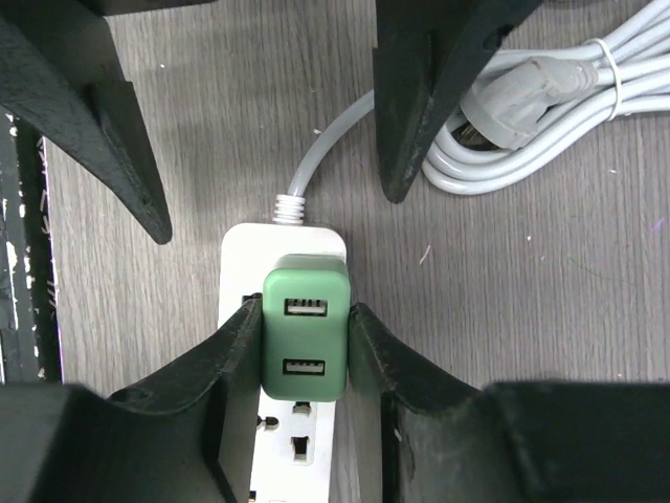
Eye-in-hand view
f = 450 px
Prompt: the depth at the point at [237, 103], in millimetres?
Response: Maybe 208 millimetres.

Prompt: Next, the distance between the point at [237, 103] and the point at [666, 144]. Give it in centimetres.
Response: About 20.5 centimetres apart.

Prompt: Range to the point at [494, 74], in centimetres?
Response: 19.5 centimetres, roughly.

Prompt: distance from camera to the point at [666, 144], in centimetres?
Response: Depth: 22.3 centimetres.

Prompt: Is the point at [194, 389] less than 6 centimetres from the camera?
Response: No

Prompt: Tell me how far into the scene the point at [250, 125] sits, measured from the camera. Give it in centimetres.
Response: That's 20.9 centimetres.

